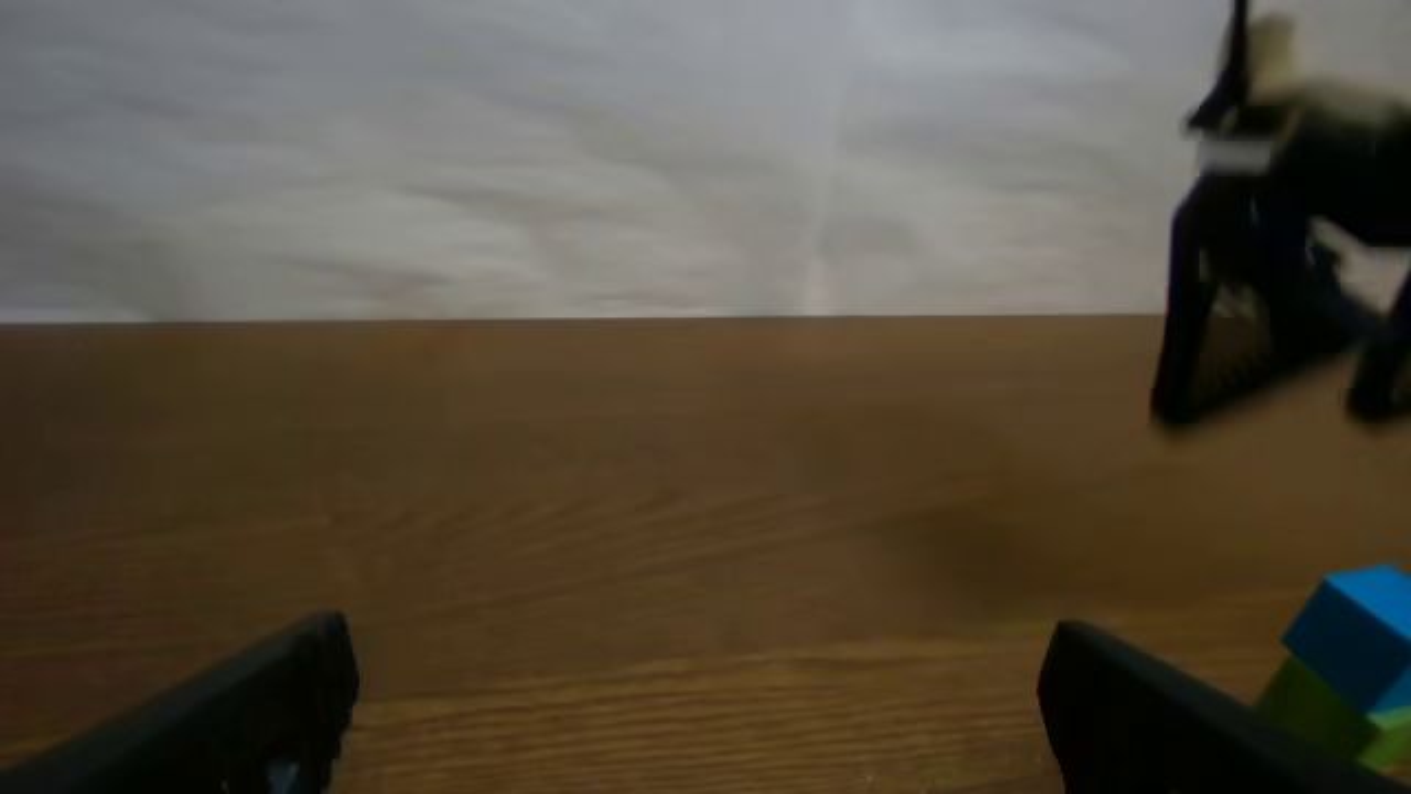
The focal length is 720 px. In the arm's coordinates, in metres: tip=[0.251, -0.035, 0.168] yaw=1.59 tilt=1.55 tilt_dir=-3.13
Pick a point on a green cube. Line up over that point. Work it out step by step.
Green cube: pixel (1321, 711)
Spot straight below the gripper: below the picture
Gap right in the picture ~ 0.202 m
Gap up in the picture ~ 0.095 m
Picture right, in the arm's axes = (cos(yaw), sin(yaw)) = (cos(1.59), sin(1.59)) = (-0.019, 1.000)
Picture up, in the arm's axes = (-sin(yaw), cos(yaw)) = (-1.000, -0.019)
Move = gap right * picture right + gap up * picture up = 0.202 * (-0.019, 1.000) + 0.095 * (-1.000, -0.019) = (-0.099, 0.200) m
Goal = tip + move = (0.251, -0.035) + (-0.099, 0.200) = (0.152, 0.165) m
Distance to move = sqrt((-0.099)**2 + 0.200**2) = 0.223 m
Lined up already (within 0.02 m)? 0.223 >= 0.02, so no
